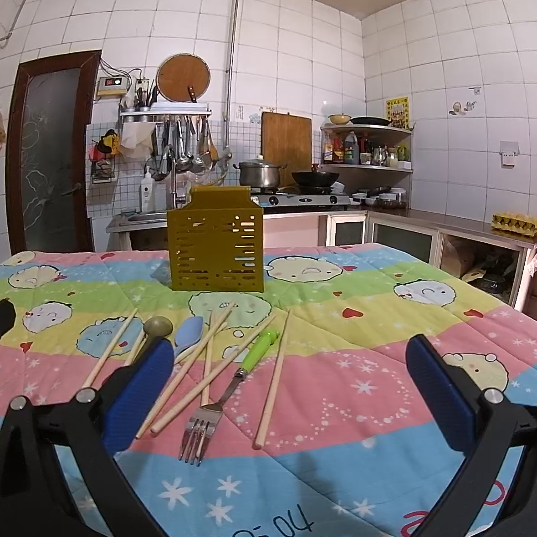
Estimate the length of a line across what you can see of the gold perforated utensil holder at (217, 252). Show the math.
Actual size ≈ 15.2 cm
Opposite edges: (167, 239), (263, 239)
Apparent size = 263 − 167 = 96 px
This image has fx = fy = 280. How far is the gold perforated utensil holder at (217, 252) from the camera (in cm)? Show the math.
Distance = focal length × actual size ÷ apparent size = 280 × 15.2 ÷ 96 = 44.3 cm
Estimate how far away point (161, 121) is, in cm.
147.3
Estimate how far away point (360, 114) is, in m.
2.328
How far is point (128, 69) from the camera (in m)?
1.299
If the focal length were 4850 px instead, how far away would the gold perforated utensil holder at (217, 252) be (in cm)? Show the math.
Distance = focal length × actual size ÷ apparent size = 4850 × 15.2 ÷ 96 = 767.9 cm
